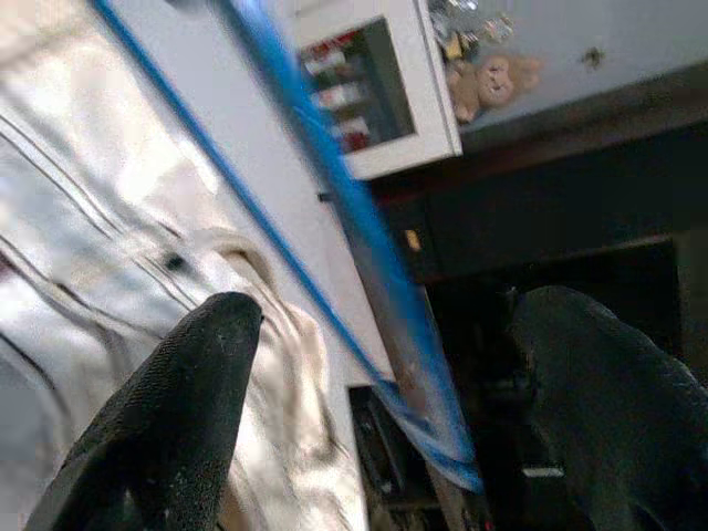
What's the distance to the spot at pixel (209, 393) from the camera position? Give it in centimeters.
about 7.3 cm

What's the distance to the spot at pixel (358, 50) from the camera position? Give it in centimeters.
about 96.7 cm

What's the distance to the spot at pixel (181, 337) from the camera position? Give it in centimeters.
about 7.7 cm

